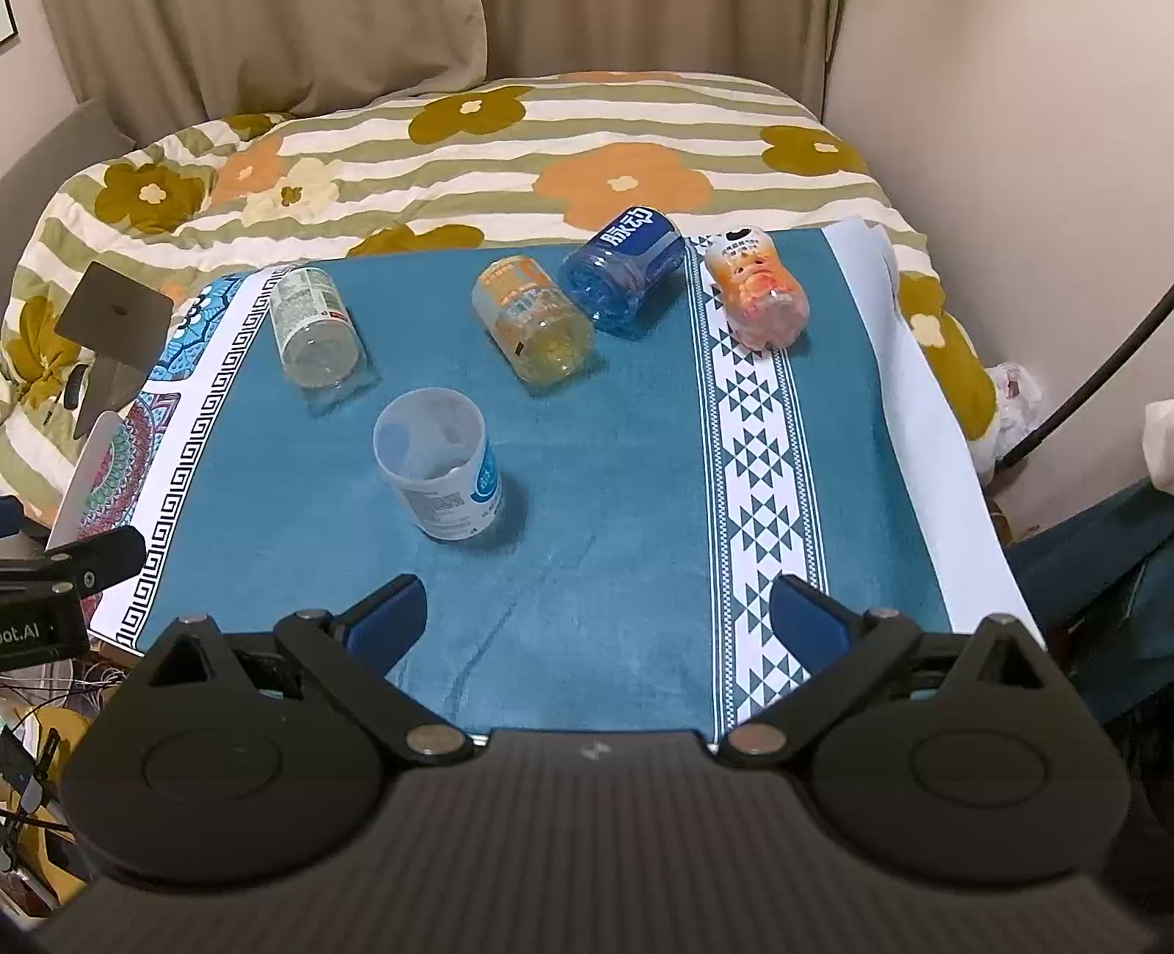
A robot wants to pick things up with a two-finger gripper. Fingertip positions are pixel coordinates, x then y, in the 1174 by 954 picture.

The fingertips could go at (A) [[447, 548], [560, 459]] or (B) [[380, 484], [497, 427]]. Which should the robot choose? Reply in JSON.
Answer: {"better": "B", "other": "slips"}

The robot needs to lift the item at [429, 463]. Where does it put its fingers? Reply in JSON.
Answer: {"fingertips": [[378, 495], [503, 427]]}

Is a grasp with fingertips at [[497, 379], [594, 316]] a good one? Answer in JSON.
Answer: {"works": true}

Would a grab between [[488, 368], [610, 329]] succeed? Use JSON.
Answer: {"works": true}

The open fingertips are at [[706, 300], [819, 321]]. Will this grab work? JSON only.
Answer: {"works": true}

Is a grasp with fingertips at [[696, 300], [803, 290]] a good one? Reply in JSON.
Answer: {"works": true}

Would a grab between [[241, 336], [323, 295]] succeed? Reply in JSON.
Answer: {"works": false, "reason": "finger_hits_object"}

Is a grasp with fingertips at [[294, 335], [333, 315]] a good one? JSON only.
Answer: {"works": false, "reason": "too_narrow"}

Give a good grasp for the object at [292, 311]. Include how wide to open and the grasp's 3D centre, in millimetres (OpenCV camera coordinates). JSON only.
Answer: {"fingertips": [[271, 347], [358, 302]], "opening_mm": 82, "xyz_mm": [-224, -101, 391]}

